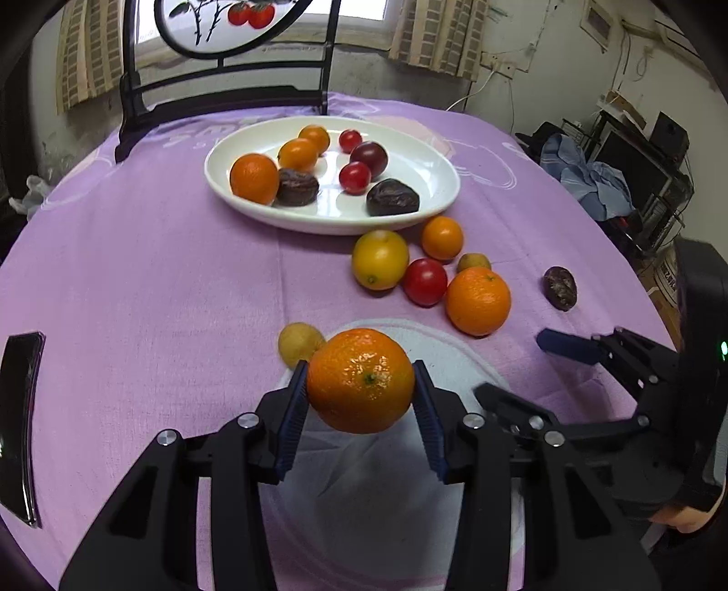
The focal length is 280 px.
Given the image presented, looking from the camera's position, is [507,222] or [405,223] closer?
[405,223]

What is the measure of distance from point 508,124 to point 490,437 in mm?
1457

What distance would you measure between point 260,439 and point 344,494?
0.070m

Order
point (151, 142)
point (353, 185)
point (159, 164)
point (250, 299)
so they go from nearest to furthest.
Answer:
1. point (250, 299)
2. point (353, 185)
3. point (159, 164)
4. point (151, 142)

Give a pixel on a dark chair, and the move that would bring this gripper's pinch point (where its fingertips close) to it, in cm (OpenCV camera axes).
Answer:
(219, 96), offset (-23.2, -37.0, 19.6)

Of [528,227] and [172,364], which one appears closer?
[172,364]

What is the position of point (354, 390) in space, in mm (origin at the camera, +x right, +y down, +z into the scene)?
(-2, 32, 95)

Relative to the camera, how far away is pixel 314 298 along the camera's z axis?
0.586 ft

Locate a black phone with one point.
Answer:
(21,423)

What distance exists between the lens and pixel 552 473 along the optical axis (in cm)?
5.0

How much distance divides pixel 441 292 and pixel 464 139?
386 mm

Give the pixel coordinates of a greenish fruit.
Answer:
(473,262)

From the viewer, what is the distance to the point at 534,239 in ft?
0.883

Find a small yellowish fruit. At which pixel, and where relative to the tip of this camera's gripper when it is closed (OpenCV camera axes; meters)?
[298,343], offset (-0.030, -0.013, 0.006)

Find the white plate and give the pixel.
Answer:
(437, 200)

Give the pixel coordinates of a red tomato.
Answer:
(426, 282)

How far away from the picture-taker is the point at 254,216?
18.6 cm

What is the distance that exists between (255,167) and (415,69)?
3.471 ft

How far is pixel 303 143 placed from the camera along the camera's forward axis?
9.35 inches

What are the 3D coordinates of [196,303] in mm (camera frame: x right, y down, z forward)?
(-107, 2, 161)

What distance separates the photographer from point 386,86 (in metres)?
0.861

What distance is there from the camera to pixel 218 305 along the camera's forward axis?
6.44 inches

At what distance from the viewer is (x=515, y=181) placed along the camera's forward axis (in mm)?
351
